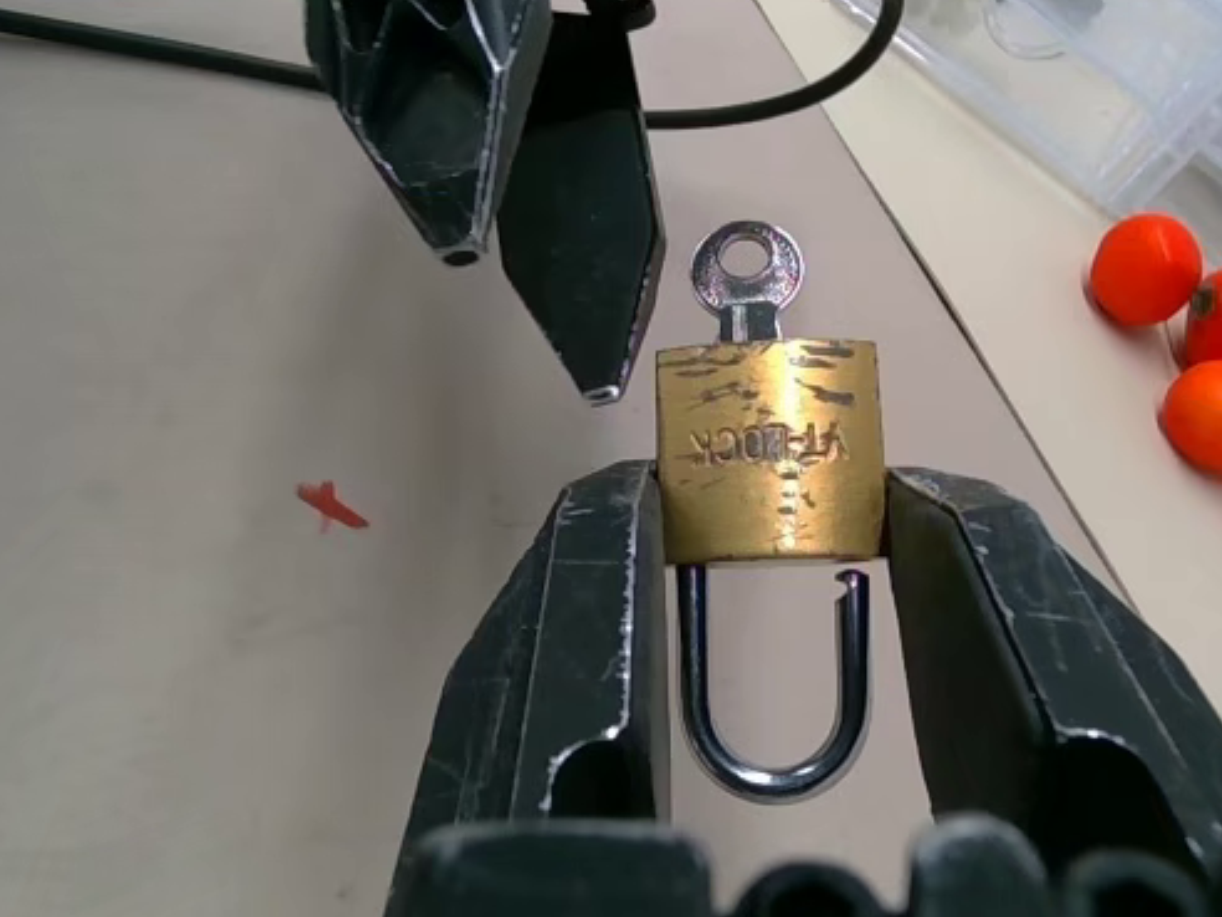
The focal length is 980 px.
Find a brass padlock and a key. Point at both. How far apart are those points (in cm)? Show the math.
Brass padlock: at (773, 448), depth ≈ 10.5 cm
Key: at (741, 284), depth ≈ 11.8 cm
Gap in the image plane ≈ 2.0 cm
Depth gap = 11.8 - 10.5 = 1.3 cm
Distance = √(gap in the image plane² + depth gap²) = √(2.0² + 1.3²) = 2.4 cm
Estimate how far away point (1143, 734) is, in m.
0.063
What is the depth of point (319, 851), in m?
0.170
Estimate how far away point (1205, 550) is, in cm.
33.6
